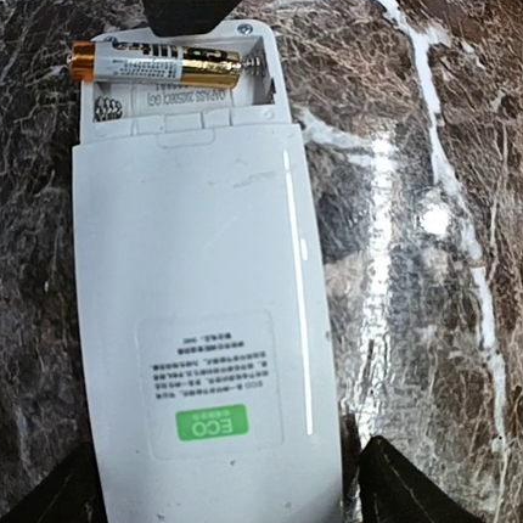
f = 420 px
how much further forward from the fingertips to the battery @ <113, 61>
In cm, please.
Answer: roughly 3.7cm
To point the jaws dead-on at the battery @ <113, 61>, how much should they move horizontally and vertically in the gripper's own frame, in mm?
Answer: left: 28mm, up: 89mm
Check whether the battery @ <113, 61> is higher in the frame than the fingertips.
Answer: yes
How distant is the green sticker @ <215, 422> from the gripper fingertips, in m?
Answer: roughly 0.020m
